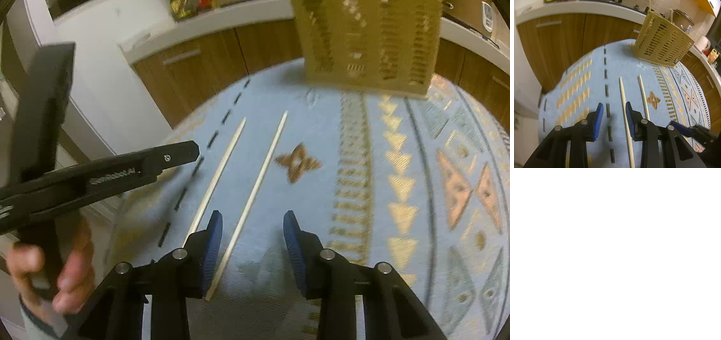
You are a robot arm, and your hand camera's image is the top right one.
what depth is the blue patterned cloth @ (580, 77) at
171 millimetres.
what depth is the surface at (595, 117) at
89 millimetres.
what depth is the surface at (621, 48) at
266 millimetres.
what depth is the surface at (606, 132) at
129 millimetres.
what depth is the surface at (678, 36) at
180 millimetres.
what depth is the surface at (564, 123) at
116 millimetres.
